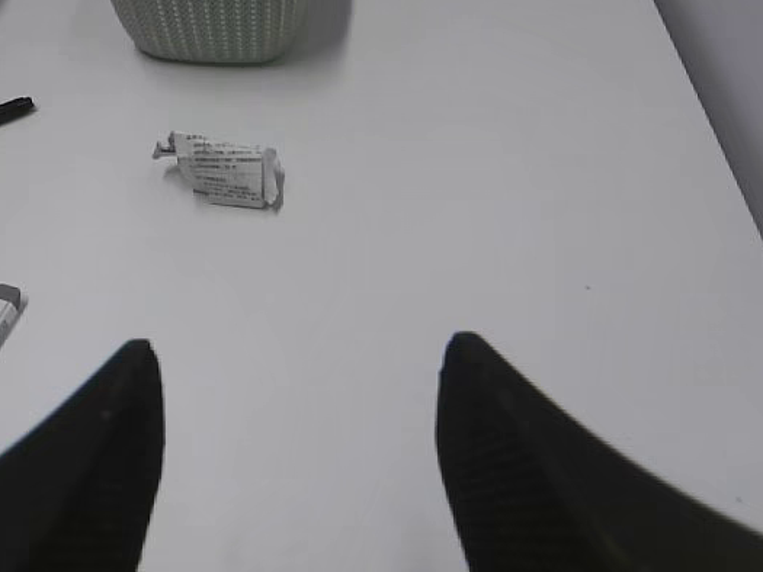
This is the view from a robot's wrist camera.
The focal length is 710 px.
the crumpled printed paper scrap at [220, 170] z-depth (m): 0.426
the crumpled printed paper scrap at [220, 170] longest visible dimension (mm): 66
